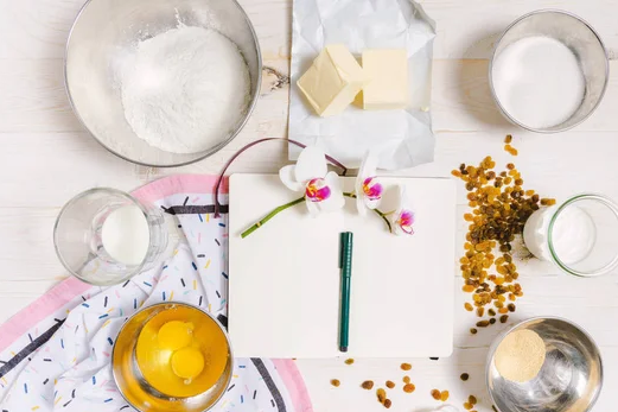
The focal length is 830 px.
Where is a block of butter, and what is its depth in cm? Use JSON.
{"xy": [332, 81], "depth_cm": 90.2}
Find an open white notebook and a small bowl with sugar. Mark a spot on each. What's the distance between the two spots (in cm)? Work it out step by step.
Open white notebook: at (310, 274), depth ≈ 95.2 cm
Small bowl with sugar: at (548, 71), depth ≈ 95.9 cm
Difference across the image ≈ 36.1 cm
Depth difference = 95.9 - 95.2 = 0.7 cm
Straight-line distance = sqrt(difference across the image^2 + depth difference^2) = sqrt(36.1^2 + 0.7^2) = 36.1 cm
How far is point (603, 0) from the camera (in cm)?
97.6
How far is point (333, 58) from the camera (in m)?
0.898
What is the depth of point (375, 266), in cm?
95.5
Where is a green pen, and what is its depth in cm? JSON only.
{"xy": [344, 286], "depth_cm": 94.2}
